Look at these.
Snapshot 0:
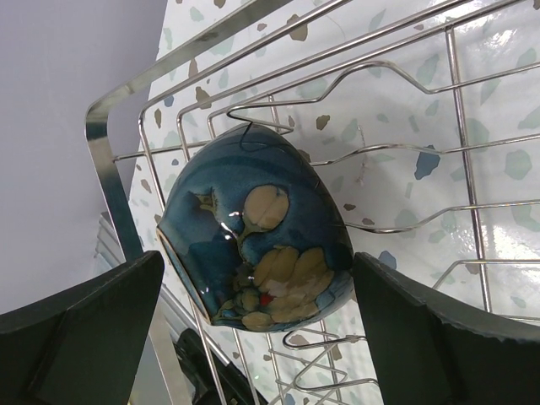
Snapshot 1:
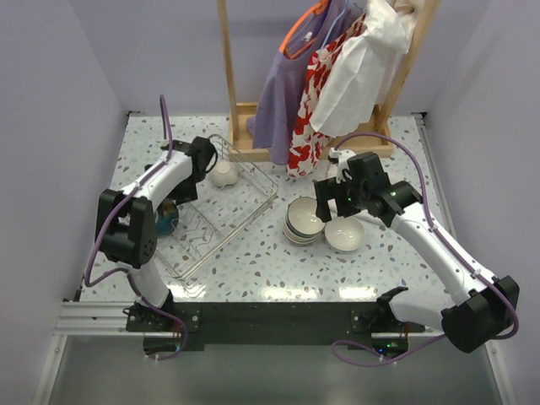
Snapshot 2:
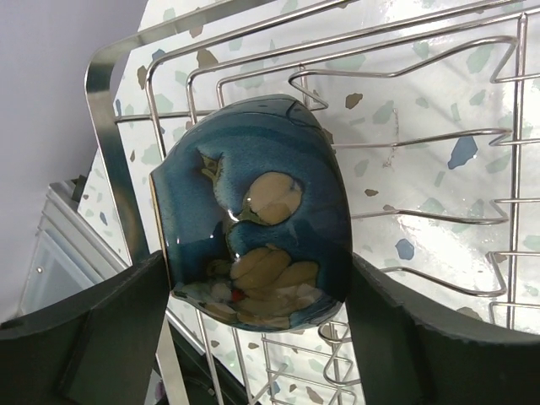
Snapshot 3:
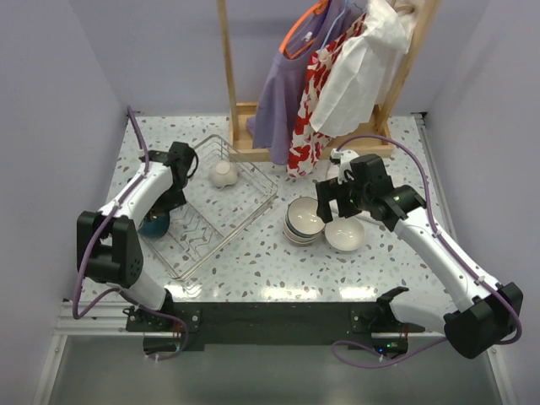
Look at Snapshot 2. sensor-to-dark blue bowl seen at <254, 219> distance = 0.113 metres
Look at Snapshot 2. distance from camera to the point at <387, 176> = 0.217 metres
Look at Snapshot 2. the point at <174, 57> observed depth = 0.166 metres
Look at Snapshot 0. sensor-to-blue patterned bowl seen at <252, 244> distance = 0.139 metres
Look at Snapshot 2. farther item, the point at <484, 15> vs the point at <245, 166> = The point at <484, 15>
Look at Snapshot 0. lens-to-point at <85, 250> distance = 0.476 metres
